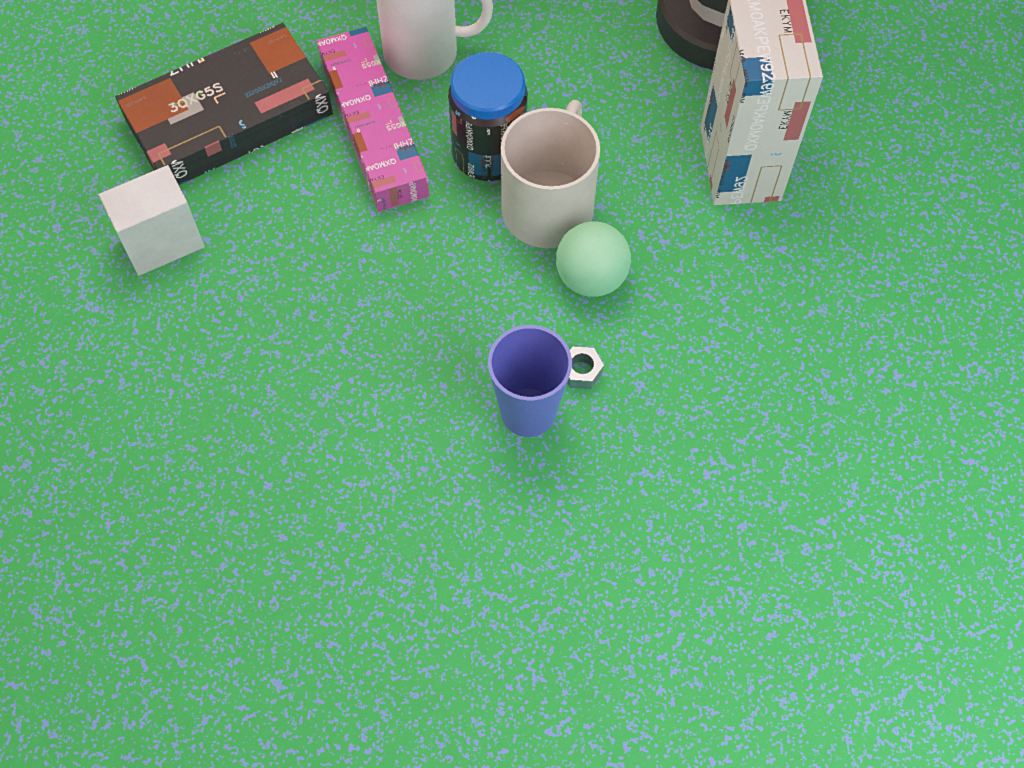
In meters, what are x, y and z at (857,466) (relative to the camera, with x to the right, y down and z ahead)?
(0.295, 0.070, 1.113)

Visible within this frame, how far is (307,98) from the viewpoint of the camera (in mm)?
1235

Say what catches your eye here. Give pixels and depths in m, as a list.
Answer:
- box [225, 104]: 1.232 m

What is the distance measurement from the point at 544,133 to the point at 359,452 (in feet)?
1.100

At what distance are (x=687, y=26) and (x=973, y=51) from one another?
0.962 feet

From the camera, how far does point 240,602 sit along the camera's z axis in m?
1.060

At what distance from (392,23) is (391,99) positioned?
0.229 ft

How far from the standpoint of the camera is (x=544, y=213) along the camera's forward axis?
1.155 m

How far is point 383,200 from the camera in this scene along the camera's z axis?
1209 mm

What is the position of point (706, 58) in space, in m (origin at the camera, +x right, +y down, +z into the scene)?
(0.191, -0.320, 1.281)

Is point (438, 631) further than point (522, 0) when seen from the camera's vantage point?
No

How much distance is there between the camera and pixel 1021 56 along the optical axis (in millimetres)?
1306

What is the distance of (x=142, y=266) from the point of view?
118.3 centimetres

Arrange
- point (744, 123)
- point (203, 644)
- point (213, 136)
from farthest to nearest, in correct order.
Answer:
1. point (213, 136)
2. point (744, 123)
3. point (203, 644)

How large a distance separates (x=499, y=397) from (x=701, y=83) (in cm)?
43.1

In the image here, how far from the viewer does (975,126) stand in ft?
4.162

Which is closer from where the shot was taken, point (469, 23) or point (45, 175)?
point (45, 175)

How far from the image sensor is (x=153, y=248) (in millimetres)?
1169
